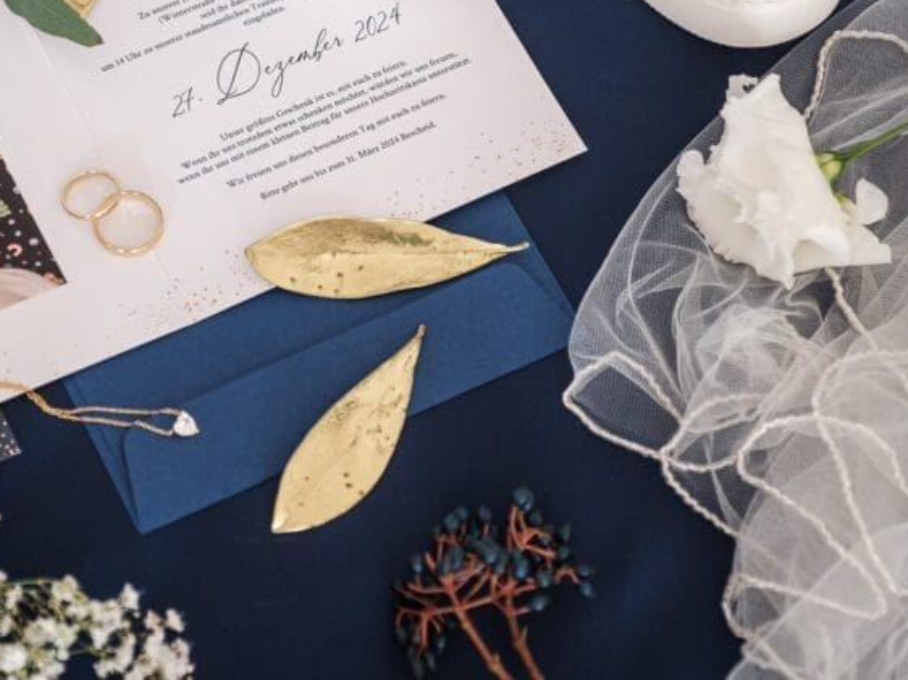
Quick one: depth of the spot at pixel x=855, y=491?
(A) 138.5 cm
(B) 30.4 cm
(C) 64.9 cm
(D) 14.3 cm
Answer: C
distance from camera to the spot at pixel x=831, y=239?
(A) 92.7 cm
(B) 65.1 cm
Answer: B
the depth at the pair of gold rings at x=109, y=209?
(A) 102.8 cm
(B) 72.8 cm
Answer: B
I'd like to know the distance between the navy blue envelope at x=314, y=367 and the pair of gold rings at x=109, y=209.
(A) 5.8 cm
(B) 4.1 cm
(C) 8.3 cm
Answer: C
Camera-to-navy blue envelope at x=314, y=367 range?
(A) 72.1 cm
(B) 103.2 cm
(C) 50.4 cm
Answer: A
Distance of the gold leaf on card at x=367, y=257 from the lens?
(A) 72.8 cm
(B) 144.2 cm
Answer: A
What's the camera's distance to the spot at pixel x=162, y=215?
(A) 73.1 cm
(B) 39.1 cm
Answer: A
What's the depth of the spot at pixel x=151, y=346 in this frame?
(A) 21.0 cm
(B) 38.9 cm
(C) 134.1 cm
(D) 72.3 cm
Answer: D
